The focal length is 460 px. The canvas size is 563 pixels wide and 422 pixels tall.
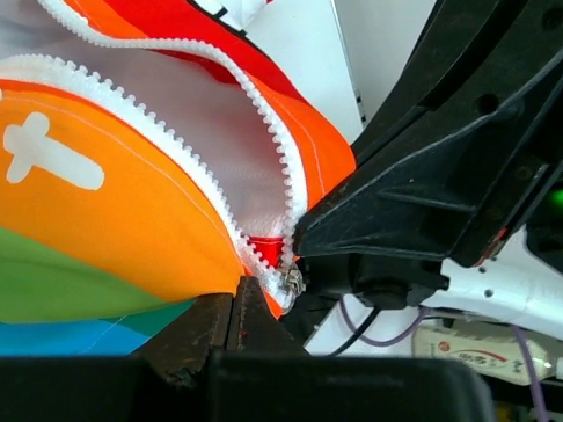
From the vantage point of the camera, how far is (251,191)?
0.17 meters

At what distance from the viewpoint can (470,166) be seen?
17.9 cm

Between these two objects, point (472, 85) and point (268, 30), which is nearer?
point (472, 85)

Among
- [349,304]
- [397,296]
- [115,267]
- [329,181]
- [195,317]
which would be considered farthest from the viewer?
[349,304]

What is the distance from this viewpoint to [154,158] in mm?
146

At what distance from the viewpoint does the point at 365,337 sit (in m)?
0.63

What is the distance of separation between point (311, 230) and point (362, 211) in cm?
2.2

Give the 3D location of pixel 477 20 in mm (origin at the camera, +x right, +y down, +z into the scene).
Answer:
(71, -69, 171)

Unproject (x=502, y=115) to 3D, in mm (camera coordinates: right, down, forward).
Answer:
(78, -34, 167)

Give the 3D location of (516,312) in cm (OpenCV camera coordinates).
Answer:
(21.4, 9.3, 42.3)

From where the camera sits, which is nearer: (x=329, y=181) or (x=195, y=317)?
(x=195, y=317)

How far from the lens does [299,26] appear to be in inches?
21.32

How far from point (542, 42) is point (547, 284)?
335 millimetres

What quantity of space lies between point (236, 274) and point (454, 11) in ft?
0.42

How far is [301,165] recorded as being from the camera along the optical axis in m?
0.16

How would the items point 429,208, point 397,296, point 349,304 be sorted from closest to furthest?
point 429,208
point 397,296
point 349,304

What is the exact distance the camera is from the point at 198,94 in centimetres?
19.1

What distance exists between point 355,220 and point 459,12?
0.09 meters

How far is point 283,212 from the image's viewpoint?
16.2 centimetres

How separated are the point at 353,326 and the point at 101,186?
51.4 centimetres

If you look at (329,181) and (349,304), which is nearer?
(329,181)

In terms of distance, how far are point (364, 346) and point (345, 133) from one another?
292 mm

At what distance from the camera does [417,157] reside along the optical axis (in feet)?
0.53
